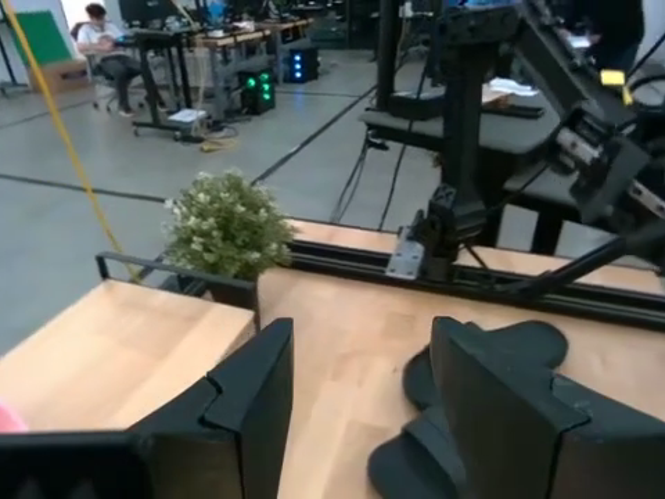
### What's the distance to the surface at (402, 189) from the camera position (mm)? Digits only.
3248

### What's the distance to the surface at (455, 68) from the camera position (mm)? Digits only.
592

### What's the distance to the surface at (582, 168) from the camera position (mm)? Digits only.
376

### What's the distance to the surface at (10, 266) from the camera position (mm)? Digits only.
2311

